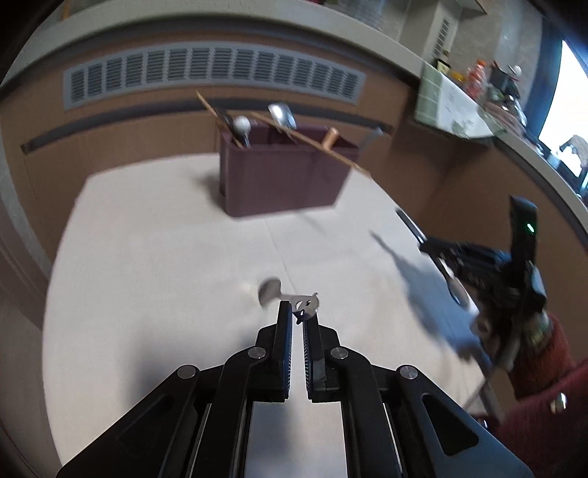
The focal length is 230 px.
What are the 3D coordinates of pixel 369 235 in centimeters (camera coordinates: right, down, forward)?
(11.5, -2.1, 32.9)

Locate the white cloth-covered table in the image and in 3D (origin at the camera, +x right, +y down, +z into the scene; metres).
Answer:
(165, 239), at (-0.150, -0.011, 0.235)

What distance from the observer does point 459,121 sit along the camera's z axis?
47.4 cm

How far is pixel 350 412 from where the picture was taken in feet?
0.164

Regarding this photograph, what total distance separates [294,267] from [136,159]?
349 millimetres

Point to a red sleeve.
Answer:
[544,405]

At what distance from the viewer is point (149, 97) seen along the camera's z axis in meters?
0.251

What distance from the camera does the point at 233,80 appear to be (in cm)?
29.3

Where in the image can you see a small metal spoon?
[270,291]

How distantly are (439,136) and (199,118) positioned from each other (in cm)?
70.4

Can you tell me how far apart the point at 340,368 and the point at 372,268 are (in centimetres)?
22.9

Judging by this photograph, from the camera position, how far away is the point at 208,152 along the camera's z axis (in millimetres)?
381

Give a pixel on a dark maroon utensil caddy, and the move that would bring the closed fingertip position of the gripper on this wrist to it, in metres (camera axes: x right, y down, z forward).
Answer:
(283,177), offset (-0.012, -0.121, 0.134)

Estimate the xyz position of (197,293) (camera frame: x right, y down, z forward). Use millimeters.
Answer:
(-93, 44, 202)

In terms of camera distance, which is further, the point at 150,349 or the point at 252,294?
the point at 252,294

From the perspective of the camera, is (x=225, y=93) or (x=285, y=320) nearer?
(x=285, y=320)

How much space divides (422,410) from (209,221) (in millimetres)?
280

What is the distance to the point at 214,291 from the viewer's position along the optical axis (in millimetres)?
209

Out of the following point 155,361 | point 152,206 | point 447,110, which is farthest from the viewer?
point 447,110

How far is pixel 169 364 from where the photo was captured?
5.85 inches

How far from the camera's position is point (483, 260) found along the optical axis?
0.639 ft
